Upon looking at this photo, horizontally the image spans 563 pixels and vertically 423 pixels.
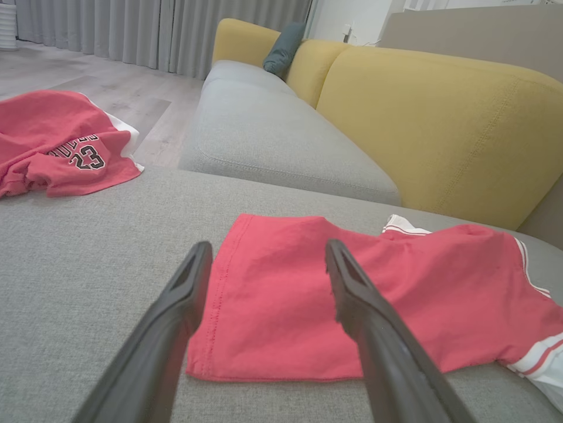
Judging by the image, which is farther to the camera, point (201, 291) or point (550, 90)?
point (550, 90)

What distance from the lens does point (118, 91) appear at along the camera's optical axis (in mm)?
2099

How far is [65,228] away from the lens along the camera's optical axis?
25.7 cm

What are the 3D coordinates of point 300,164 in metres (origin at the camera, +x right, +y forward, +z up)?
(0.043, 0.679, 0.110)

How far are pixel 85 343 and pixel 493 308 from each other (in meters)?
0.37

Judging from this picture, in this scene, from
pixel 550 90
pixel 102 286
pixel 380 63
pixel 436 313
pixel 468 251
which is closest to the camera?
pixel 102 286

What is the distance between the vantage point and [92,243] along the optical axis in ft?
0.81

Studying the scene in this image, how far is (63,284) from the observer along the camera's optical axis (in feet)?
0.68

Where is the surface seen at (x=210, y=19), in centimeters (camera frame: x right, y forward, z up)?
(-79.4, 319.4, 214.1)

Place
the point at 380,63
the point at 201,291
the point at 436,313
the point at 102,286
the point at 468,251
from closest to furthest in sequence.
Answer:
the point at 201,291
the point at 102,286
the point at 436,313
the point at 468,251
the point at 380,63

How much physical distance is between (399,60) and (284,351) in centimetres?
108.4

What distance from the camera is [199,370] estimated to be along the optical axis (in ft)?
0.59

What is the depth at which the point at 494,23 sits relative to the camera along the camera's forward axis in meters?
1.02

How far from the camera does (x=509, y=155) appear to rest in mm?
655

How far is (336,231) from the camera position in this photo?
0.30 m

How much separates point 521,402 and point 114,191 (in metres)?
0.45

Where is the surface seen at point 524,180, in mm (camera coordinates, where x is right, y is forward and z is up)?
(573, 691, 74)

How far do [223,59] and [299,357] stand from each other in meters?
2.88

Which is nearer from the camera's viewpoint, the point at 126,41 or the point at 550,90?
the point at 550,90

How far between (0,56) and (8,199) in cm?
297.0

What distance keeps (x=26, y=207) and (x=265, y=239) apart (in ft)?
0.81

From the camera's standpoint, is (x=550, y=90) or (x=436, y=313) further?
(x=550, y=90)

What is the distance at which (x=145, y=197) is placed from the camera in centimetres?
33.8
